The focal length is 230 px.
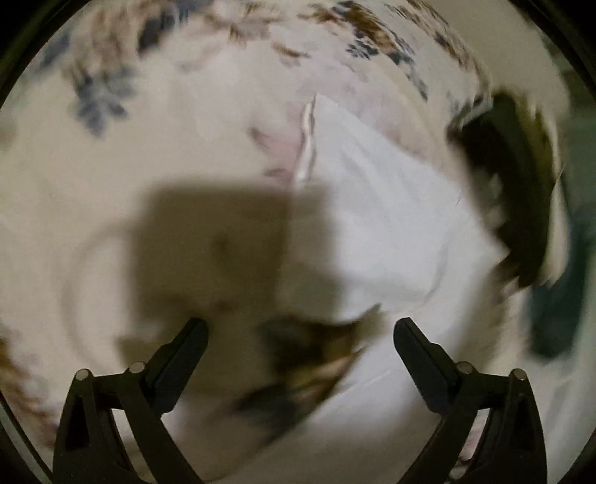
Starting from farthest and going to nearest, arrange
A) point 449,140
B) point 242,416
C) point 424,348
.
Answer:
point 449,140, point 242,416, point 424,348

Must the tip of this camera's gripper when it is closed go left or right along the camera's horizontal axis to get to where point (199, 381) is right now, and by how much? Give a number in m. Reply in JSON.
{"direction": "left", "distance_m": 0.054}

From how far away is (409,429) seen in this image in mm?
184

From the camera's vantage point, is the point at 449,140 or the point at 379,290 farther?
the point at 449,140

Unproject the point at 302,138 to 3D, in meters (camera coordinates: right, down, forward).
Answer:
(0.001, -0.071, 0.129)

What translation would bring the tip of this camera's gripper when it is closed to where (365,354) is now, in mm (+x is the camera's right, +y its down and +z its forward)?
(46, 37, 15)

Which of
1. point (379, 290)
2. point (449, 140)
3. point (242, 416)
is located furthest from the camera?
point (449, 140)

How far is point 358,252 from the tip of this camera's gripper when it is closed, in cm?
5.2

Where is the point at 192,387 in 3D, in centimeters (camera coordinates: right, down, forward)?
(-5.8, 7.3, 9.8)

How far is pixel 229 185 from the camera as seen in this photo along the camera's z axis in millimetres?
111

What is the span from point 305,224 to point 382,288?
0.072 metres

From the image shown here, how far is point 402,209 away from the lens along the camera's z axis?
0.531ft

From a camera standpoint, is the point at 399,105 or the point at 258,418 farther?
the point at 399,105

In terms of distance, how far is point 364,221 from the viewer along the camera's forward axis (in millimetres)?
145

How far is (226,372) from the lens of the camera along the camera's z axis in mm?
106

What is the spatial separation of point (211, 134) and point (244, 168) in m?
0.028

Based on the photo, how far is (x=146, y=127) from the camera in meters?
0.092

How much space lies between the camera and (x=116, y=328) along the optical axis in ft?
0.277

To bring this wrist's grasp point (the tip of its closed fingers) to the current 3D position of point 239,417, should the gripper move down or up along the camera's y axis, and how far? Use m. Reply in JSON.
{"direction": "down", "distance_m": 0.064}

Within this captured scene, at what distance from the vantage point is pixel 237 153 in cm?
11.2

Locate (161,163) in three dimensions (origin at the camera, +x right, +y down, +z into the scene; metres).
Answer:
(-0.073, -0.047, 0.096)

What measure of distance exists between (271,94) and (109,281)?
0.145 metres

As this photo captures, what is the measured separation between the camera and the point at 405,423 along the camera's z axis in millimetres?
178

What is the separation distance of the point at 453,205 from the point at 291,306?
20.2 centimetres

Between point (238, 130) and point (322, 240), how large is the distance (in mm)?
80

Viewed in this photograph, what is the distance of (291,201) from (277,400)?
0.119 meters

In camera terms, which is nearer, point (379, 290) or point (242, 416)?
point (242, 416)
